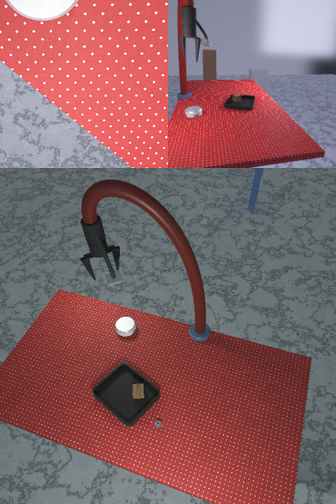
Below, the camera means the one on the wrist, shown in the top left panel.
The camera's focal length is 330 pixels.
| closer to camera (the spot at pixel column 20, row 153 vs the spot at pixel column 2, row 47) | the spot at pixel column 2, row 47 |
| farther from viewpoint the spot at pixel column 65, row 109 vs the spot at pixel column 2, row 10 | the spot at pixel column 65, row 109 |
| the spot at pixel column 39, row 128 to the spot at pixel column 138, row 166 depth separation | 38.4 in |
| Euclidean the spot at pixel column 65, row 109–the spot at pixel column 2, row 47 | 4.6 in |
